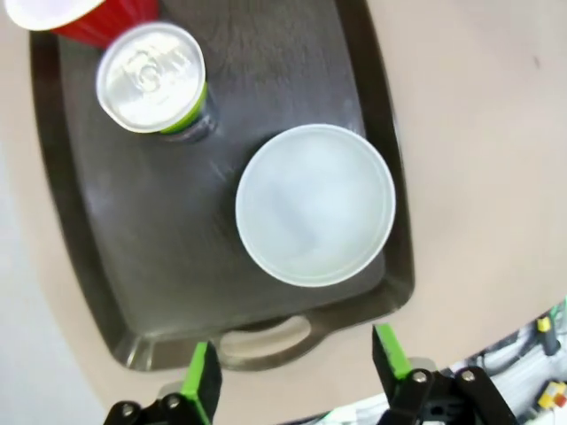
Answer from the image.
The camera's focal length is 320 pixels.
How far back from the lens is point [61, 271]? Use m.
0.237

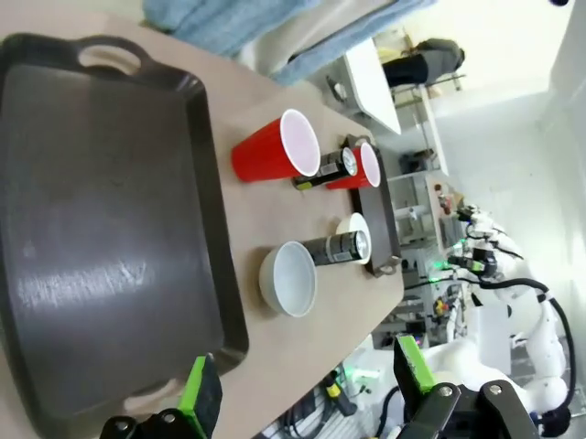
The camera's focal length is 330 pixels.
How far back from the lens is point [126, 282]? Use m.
0.315

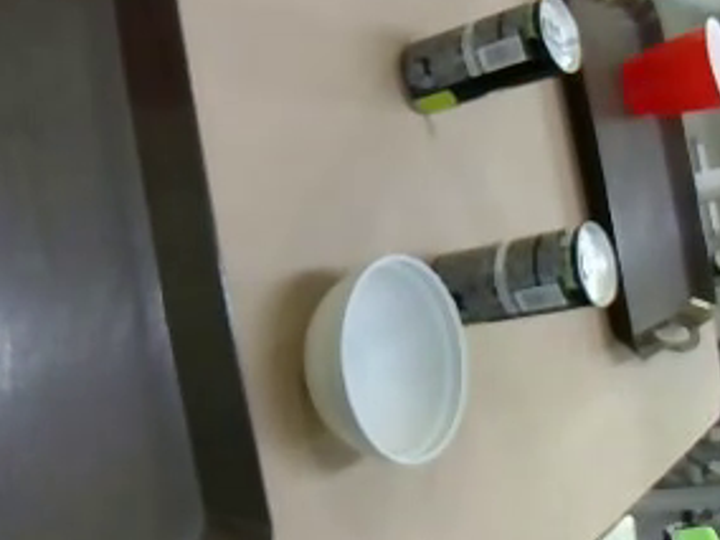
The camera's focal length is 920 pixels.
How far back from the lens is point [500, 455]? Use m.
0.632

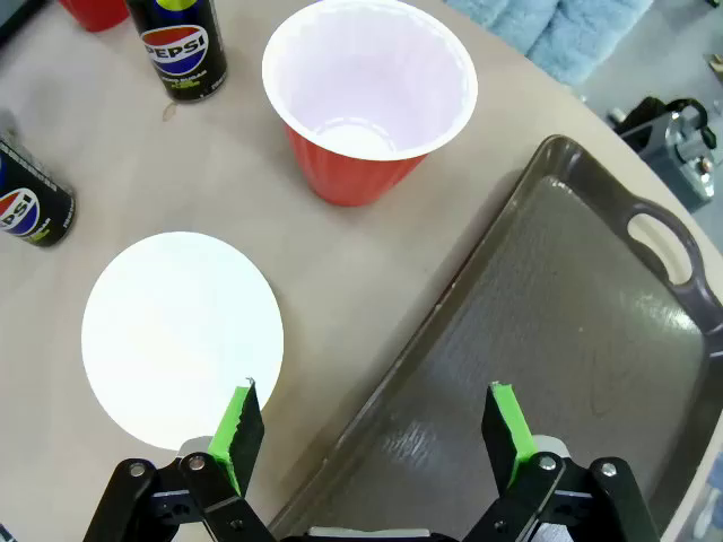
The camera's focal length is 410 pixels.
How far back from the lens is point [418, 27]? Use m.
0.178

